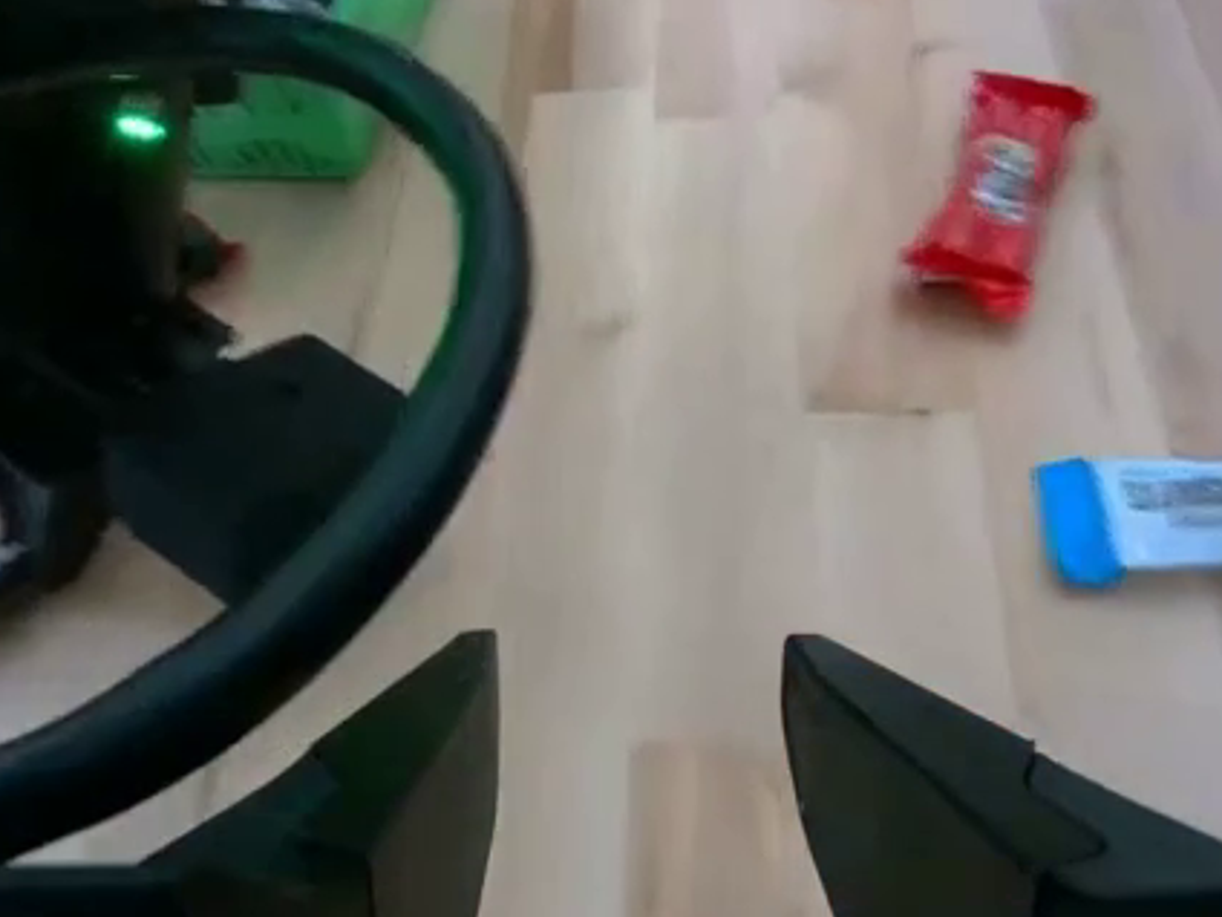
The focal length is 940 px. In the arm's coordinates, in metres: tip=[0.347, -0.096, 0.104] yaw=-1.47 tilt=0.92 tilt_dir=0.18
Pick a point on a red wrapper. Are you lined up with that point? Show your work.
Red wrapper: at (975, 246)
Where the gripper would land if it went straight down: (658, 871)
Gap right in the image ≈ 0.097 m
Gap up in the image ≈ 0.159 m
Image right, in the arm's axes = (cos(yaw), sin(yaw)) = (cos(-1.47), sin(-1.47)) = (0.101, -0.995)
Image up, in the arm's axes = (-sin(yaw), cos(yaw)) = (0.995, 0.101)
Move = gap right × image right + gap up × image up = 0.097 × (0.101, -0.995) + 0.159 × (0.995, 0.101) = (0.168, -0.080) m
New position = tip + move = (0.347, -0.096) + (0.168, -0.080) = (0.515, -0.176) m
Length of the move = √(0.168² + (-0.080)²) = 0.186 m
Lined up (within 0.02 m)? 0.186 ≥ 0.02, so no
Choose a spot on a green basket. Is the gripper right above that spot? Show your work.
Green basket: at (298, 131)
Where the gripper would land if it went straight down: (658, 871)
Gap right in the image ≈ -0.104 m
Gap up in the image ≈ 0.224 m
Image right, in the arm's axes = (cos(yaw), sin(yaw)) = (cos(-1.47), sin(-1.47)) = (0.101, -0.995)
Image up, in the arm's axes = (-sin(yaw), cos(yaw)) = (0.995, 0.101)
Move = gap right × image right + gap up × image up = -0.104 × (0.101, -0.995) + 0.224 × (0.995, 0.101) = (0.212, 0.126) m
New position = tip + move = (0.347, -0.096) + (0.212, 0.126) = (0.559, 0.030) m
Length of the move = √(0.212² + 0.126²) = 0.247 m
Lined up (within 0.02 m)? 0.247 ≥ 0.02, so no
